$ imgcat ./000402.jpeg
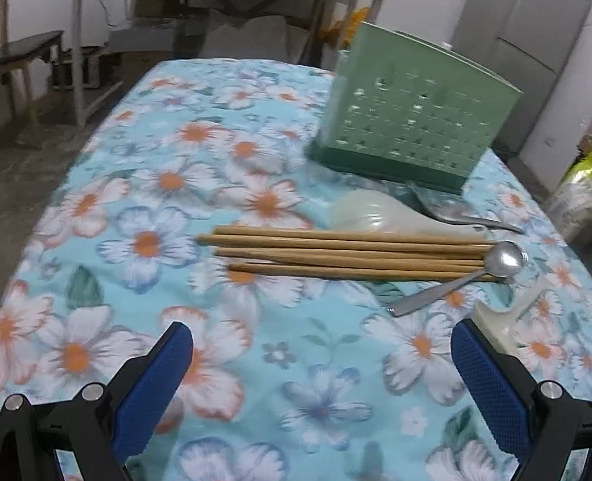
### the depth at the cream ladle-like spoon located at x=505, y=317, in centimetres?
20.4

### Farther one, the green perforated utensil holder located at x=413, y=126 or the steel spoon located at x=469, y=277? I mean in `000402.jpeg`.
green perforated utensil holder

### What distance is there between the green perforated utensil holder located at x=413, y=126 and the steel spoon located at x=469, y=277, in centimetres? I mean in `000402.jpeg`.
14.7

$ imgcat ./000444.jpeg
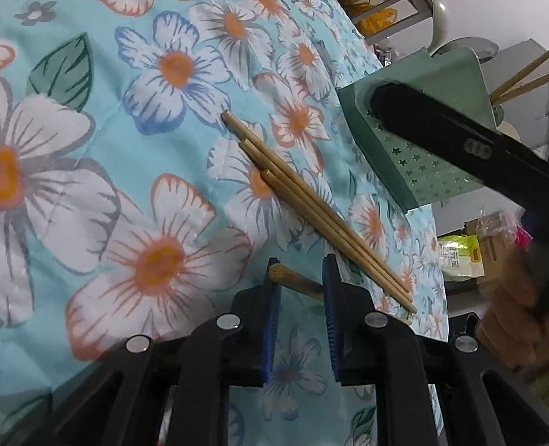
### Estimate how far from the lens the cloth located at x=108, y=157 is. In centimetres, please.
8.3

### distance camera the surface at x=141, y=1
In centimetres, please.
9.6

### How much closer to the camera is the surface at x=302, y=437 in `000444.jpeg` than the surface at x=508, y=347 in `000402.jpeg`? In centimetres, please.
7.1

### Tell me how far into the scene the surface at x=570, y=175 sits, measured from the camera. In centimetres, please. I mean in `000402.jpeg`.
113.3

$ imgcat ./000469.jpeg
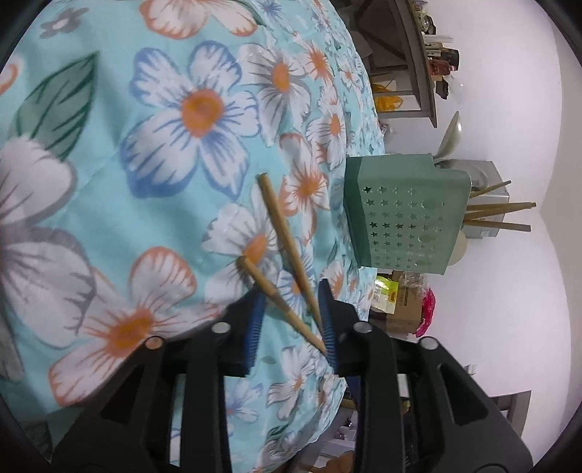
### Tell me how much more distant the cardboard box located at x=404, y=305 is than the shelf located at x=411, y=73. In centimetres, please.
64.9

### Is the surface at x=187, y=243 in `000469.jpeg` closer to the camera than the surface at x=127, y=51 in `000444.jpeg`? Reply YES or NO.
YES

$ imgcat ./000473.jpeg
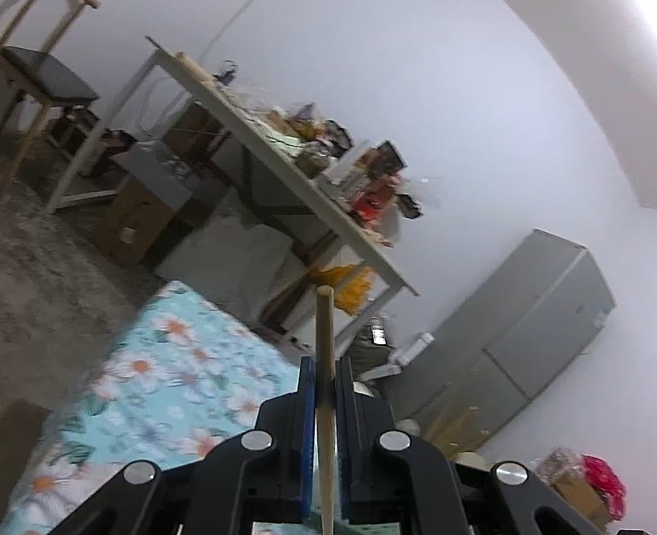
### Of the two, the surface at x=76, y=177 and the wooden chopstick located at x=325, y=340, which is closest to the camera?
wooden chopstick located at x=325, y=340

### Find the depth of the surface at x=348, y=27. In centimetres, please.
211.7

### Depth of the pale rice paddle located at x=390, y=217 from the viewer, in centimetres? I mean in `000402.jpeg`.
24.9

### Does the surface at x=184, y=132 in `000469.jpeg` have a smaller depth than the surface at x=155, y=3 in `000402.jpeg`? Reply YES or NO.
YES

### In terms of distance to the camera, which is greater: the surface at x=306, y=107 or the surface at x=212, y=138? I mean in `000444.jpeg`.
surface at x=306, y=107

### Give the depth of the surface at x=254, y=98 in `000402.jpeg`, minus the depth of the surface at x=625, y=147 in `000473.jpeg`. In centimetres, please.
-190.7

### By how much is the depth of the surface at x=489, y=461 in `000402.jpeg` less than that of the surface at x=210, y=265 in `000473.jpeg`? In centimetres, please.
138.3

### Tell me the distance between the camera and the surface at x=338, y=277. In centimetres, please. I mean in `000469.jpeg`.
19.8

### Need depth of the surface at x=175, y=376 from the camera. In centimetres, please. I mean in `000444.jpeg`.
7.1

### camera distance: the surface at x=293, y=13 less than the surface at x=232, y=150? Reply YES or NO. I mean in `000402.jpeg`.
NO

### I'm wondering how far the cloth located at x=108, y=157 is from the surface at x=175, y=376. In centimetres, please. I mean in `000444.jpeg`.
6.8

